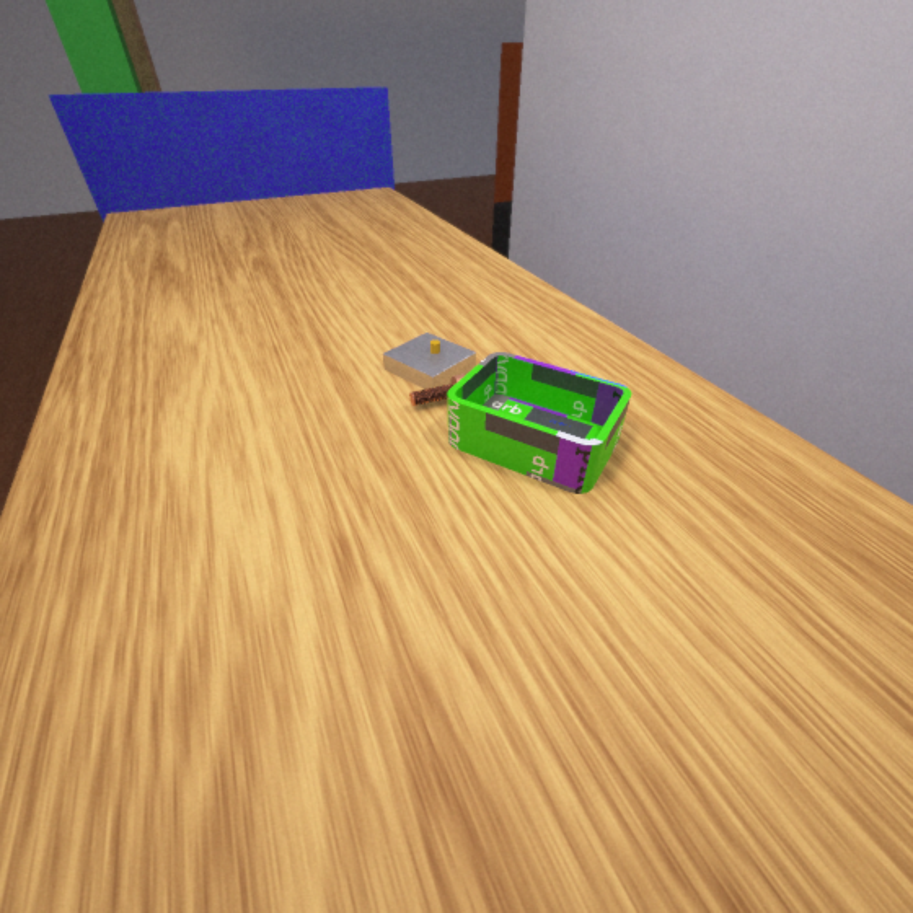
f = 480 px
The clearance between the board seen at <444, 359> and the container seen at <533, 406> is 40mm.
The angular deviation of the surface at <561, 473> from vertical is 0°.
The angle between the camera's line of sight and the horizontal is 40°.
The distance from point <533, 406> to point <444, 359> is 94mm.
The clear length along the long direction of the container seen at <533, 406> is 103mm.
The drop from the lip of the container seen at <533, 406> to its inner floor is 36mm.
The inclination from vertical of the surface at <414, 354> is 90°.
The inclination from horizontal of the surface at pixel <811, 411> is 90°.
